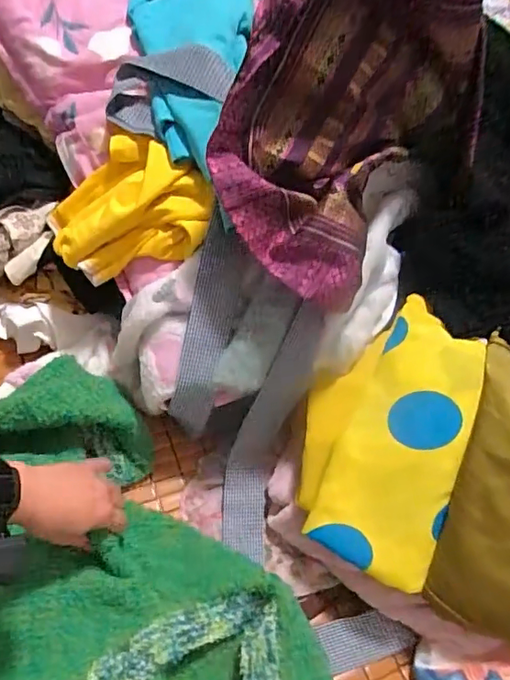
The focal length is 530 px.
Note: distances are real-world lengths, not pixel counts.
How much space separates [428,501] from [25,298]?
20.06 inches

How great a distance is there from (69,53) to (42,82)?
49 mm

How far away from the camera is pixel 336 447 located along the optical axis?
525 millimetres

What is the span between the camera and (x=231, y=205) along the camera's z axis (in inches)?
19.27

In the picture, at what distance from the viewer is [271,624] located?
471mm

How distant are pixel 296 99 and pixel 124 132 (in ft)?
0.622

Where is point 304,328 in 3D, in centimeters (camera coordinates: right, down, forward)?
(4.7, -1.0, 52.0)

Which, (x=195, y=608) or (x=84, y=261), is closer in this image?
(x=195, y=608)

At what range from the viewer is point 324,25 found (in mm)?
488

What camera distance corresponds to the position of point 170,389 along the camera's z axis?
531 mm

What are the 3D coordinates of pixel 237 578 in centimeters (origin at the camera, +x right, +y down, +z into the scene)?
(-1.7, 23.2, 50.2)

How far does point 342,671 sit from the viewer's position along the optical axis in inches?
20.25

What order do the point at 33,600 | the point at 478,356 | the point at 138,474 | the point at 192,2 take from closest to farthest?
the point at 33,600 → the point at 478,356 → the point at 138,474 → the point at 192,2

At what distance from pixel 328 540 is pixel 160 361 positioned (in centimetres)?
24.1

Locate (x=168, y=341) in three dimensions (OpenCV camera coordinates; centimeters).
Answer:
(-8.8, 0.3, 53.5)

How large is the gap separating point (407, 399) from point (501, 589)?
183 mm

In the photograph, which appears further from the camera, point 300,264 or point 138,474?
point 138,474

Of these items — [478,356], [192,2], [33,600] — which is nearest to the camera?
[33,600]

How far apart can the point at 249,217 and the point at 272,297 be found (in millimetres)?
81

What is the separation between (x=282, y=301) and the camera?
521 mm

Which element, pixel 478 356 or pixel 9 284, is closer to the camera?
pixel 478 356

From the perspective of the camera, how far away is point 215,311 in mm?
531

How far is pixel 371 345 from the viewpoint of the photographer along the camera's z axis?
564 mm
